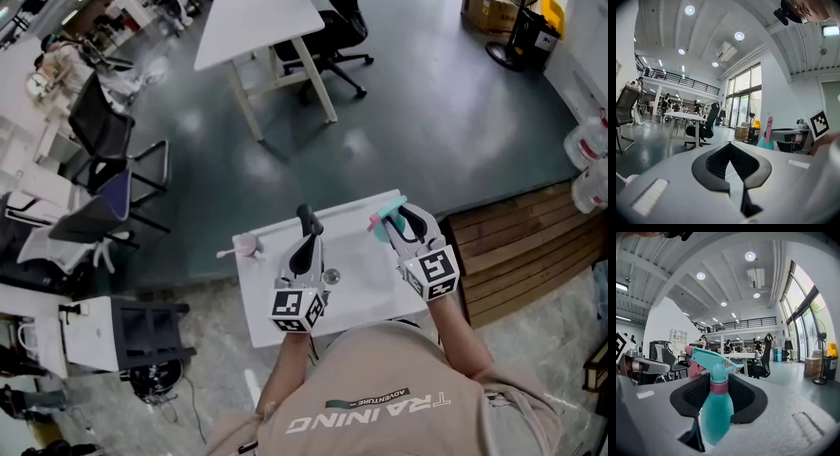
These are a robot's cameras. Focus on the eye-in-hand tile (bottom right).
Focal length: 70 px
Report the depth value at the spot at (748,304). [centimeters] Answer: 578.0 cm.
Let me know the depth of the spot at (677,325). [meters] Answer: 3.020 m.
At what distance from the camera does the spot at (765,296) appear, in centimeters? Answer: 472.1 cm.
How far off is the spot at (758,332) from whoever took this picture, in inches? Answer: 208.6 in.
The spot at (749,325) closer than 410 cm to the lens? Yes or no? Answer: No.
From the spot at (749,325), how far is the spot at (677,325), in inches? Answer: 216.4 in.
